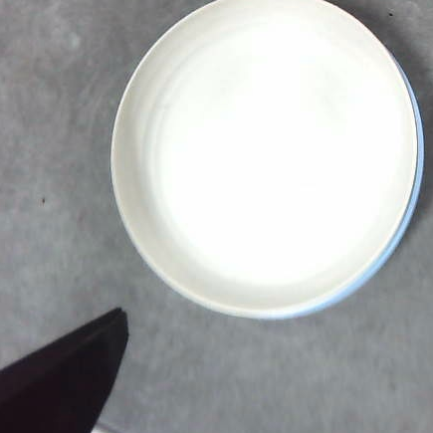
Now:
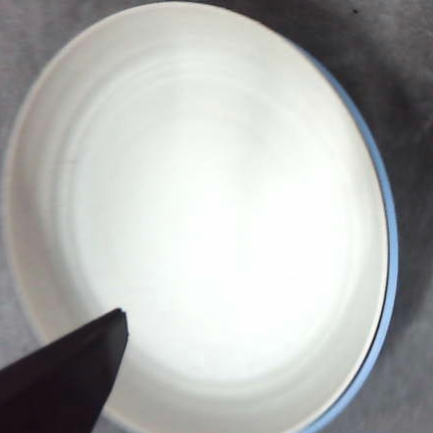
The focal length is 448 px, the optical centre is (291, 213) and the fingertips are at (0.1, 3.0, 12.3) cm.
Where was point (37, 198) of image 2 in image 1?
[135, 137]
